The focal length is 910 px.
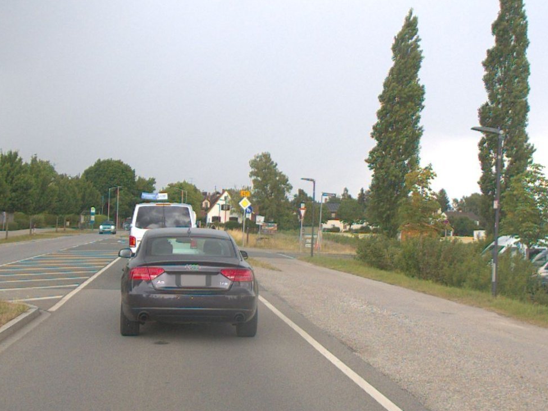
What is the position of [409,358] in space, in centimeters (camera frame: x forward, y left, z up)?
(1097, -160, -174)

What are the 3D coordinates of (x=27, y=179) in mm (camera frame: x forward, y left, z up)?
(74013, 20485, 2055)

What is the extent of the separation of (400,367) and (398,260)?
2989 cm

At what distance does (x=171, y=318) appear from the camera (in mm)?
10906

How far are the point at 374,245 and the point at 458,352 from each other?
107ft

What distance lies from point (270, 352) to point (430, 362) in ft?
6.06

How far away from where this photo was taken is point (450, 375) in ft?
32.3

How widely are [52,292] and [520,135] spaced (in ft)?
154

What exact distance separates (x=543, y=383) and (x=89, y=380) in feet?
16.0

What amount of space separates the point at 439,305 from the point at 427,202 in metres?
24.6

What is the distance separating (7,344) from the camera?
10.8 meters

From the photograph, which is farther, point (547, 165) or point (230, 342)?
point (547, 165)

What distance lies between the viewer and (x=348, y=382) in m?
8.68

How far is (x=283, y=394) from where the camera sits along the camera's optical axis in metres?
7.96

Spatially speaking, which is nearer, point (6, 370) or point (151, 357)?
point (6, 370)

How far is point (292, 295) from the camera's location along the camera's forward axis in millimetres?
20266

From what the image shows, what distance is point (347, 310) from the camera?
1670cm

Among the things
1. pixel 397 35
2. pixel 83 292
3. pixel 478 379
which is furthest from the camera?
pixel 397 35

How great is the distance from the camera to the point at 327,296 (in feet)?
68.0

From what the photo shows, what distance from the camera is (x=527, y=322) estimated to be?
17730mm

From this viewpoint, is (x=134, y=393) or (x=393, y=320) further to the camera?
(x=393, y=320)

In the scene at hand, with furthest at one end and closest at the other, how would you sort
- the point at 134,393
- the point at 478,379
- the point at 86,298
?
the point at 86,298 > the point at 478,379 > the point at 134,393

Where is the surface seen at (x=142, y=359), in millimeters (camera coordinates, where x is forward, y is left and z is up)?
(9775, 1431, -1601)
